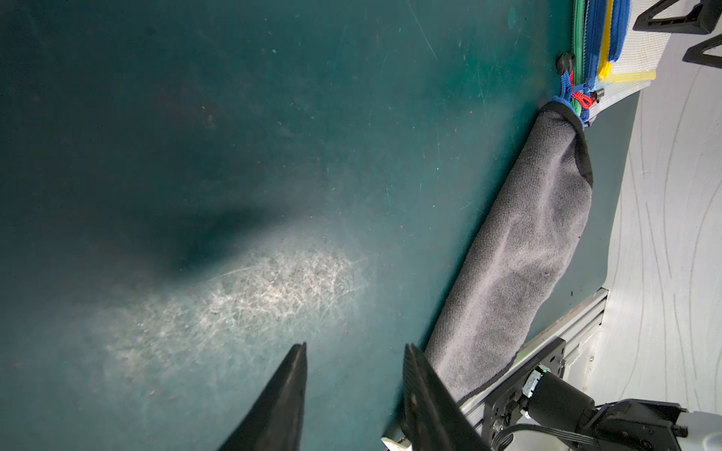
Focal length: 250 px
> Is the grey fleece cloth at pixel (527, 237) at a distance of less than 10 centimeters from the tips of the gripper fingers?
no
